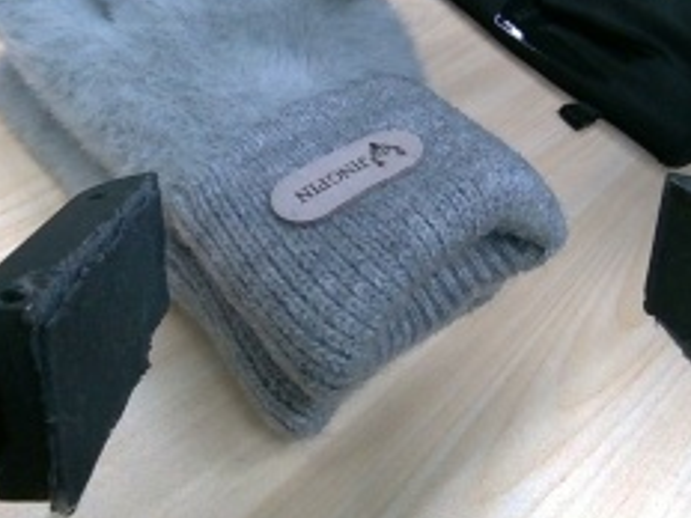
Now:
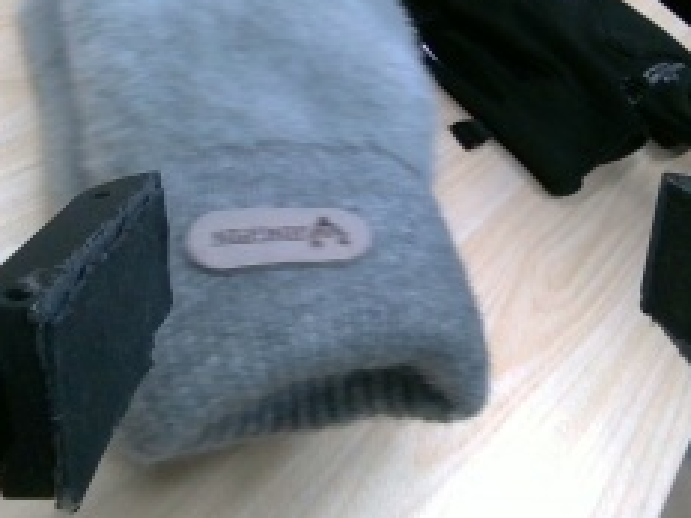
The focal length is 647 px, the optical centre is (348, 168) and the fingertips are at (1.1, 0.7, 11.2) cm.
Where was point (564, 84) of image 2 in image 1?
[668, 63]
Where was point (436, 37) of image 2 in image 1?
[534, 32]
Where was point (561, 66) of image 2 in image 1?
[663, 47]
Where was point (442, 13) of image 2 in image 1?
[538, 10]
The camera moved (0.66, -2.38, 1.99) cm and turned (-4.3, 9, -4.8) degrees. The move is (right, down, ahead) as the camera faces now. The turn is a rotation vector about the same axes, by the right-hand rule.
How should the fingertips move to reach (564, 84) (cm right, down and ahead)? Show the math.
Same point in image 1: (668, 63)
Lens distortion: small
With the camera's turn undone = (668, 63) rotated by (4.3, -9, 4.8) degrees = (562, 43)
Shift in y = 43 − 84 = -41 px
Pixels from centre = 43 − 168 = -125 px
Depth = (focal length × move down − pixels from centre × move ahead) / shift = (647 × (-2.38) − (-125) × 1.99) / (-41) = (-1539.86 − (-248.75)) / (-41) = -1291.11 / (-41) = 31.5 cm
Right of the camera = (x − centre x) × depth / focal length = (564 − 348) × 31.5 / 647 = 10.5 cm
Down from the camera = (y − centre y) × depth / focal length = (84 − 168) × 31.5 / 647 = -4.1 cm
From the fingertips = (right, down, depth) − fingertips = (10.5, -4.1, 31.5) − (1.1, 0.7, 11.2) = (9.4, -4.8, 20.3) cm
Would the fingertips close on that exact spot? no
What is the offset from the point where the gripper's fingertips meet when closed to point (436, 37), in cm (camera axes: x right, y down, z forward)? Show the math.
Same point in image 1: (534, 32)
Lens distortion: small
With the camera's turn undone = (534, 32) rotated by (4.3, -9, 4.8) degrees = (443, -2)
Shift in y = -2 − 37 = -39 px
Pixels from centre = -2 − 168 = -170 px
Depth = (focal length × move down − pixels from centre × move ahead) / shift = (647 × (-2.38) − (-170) × 1.99) / (-39) = (-1539.86 − (-338.3)) / (-39) = -1201.56 / (-39) = 30.8 cm
Right of the camera = (x − centre x) × depth / focal length = (436 − 348) × 30.8 / 647 = 4.2 cm
Down from the camera = (y − centre y) × depth / focal length = (37 − 168) × 30.8 / 647 = -6.2 cm
From the fingertips = (right, down, depth) − fingertips = (4.2, -6.2, 30.8) − (1.1, 0.7, 11.2) = (3.1, -6.9, 19.6) cm
Would the fingertips close on that exact spot? no
